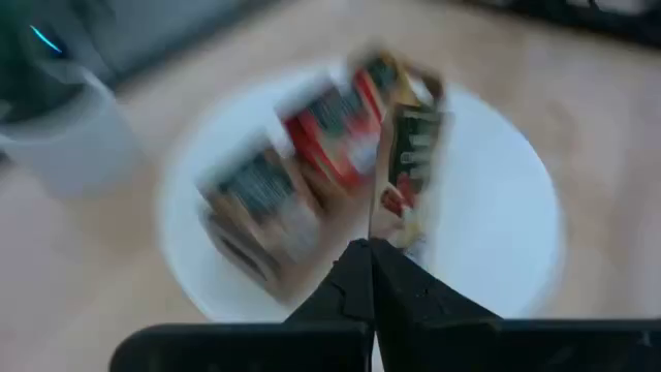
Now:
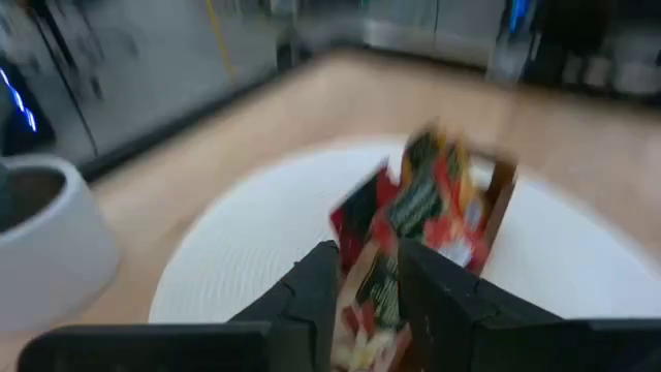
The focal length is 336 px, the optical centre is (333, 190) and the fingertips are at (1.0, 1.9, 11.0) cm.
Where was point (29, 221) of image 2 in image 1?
[63, 122]
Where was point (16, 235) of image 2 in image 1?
[54, 138]
